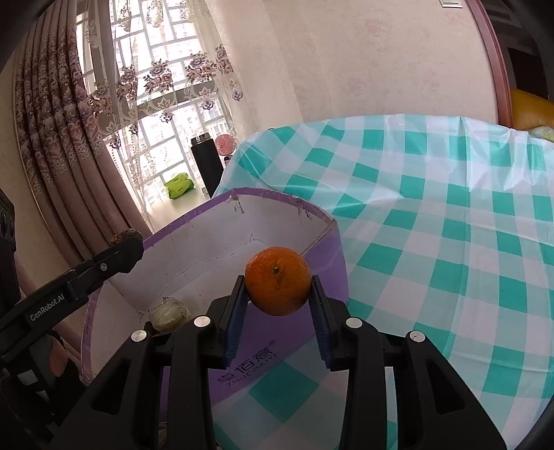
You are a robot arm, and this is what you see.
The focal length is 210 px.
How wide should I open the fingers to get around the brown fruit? 3.5 cm
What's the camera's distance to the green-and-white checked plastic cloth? 33.8 cm
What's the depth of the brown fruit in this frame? 10.3 cm
